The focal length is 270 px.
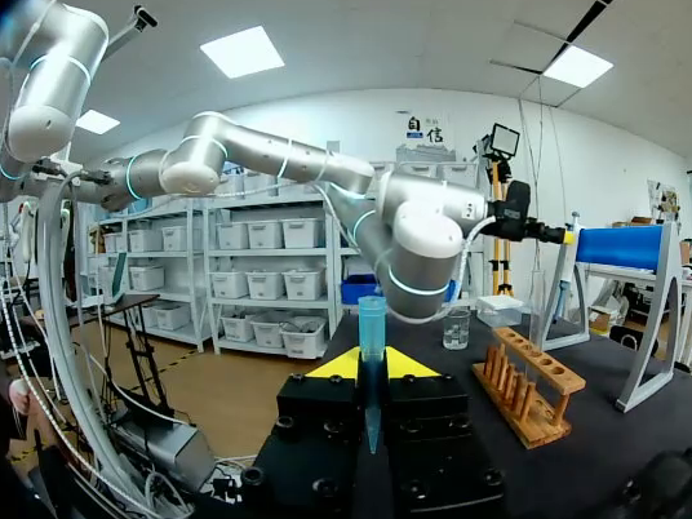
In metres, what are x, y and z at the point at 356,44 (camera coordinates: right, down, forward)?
(0.038, -1.781, 1.746)

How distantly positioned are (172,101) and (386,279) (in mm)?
3338

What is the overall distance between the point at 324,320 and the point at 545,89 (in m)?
3.32

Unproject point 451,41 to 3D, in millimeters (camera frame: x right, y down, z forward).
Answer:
(806, -1785, 1570)

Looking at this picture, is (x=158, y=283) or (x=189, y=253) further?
(x=158, y=283)

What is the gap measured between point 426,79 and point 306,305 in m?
2.43

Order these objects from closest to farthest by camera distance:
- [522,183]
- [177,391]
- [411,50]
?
[522,183] < [177,391] < [411,50]

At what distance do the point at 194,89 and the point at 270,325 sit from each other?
2544 millimetres

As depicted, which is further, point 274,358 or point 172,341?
point 172,341

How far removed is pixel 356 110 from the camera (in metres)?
2.49

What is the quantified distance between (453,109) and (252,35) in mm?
2072

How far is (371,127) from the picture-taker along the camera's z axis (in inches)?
97.85

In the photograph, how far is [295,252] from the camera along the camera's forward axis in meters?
2.08

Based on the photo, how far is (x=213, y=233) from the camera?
8.280 feet

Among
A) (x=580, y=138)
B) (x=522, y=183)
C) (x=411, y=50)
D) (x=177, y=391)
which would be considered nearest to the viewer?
(x=522, y=183)

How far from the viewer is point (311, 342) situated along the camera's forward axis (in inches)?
78.67

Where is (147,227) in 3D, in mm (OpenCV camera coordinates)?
(-2608, -381, 2847)

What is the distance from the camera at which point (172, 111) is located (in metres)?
2.49

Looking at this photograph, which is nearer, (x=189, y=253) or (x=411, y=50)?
(x=411, y=50)

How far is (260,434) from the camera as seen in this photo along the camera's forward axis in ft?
3.99

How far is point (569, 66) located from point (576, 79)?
0.883 ft

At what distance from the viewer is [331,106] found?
2.53 meters

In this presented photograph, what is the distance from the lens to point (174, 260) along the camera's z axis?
283.0 centimetres
